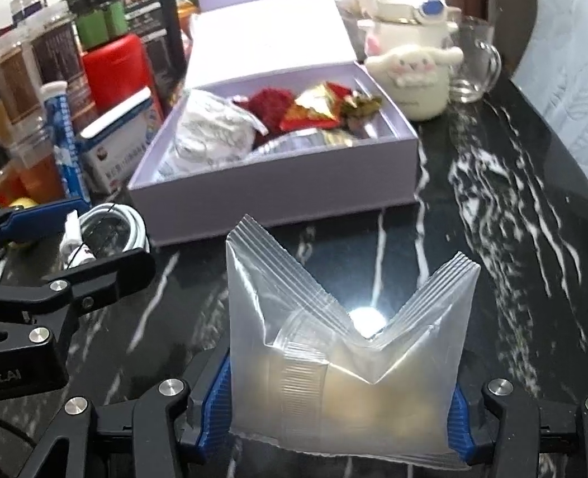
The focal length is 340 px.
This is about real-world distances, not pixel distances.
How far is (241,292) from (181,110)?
0.351 m

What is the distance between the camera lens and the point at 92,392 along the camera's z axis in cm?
18.4

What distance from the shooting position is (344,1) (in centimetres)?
46.0

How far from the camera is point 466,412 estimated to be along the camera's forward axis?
0.220 feet

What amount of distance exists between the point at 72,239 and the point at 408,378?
17.2 centimetres

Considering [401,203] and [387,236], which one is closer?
[387,236]

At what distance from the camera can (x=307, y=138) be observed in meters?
0.270

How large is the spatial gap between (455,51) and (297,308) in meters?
0.313

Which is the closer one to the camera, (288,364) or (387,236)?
(288,364)

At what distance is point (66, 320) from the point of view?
0.095m

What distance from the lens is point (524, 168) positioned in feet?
0.891

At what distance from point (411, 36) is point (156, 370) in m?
0.359

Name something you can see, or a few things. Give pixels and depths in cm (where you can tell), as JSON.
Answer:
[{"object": "cable", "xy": [120, 226]}, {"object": "glass mug", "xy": [478, 70]}, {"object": "plush dog", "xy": [416, 70], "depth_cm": 29.3}, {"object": "clear zip bag", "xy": [349, 338]}]

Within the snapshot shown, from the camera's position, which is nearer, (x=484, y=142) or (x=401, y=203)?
(x=401, y=203)

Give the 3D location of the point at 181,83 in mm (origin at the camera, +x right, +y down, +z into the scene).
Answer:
(-182, -238, 479)

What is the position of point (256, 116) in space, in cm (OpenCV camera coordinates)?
(-3.8, -11.8, 31.6)

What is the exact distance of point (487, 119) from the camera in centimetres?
35.0

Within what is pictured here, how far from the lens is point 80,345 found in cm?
21.3
